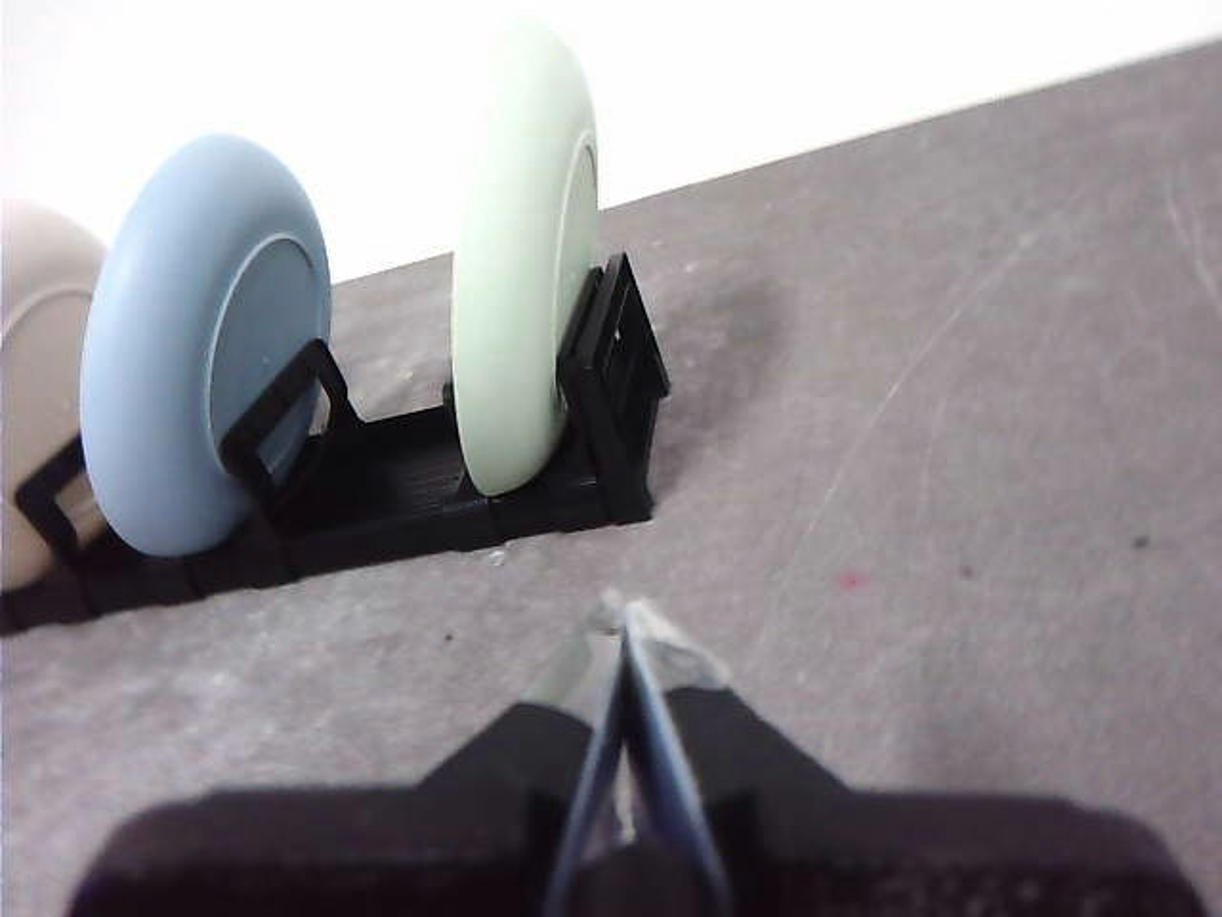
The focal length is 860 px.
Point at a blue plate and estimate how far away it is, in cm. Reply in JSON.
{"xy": [201, 342], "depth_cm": 34.7}
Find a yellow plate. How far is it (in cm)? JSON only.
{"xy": [35, 383], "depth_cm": 42.1}
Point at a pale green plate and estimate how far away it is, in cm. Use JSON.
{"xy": [522, 270], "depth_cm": 29.1}
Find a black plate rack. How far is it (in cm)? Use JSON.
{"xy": [411, 476], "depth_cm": 46.0}
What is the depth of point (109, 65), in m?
0.755
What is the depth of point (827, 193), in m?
0.621
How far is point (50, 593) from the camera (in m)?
0.445
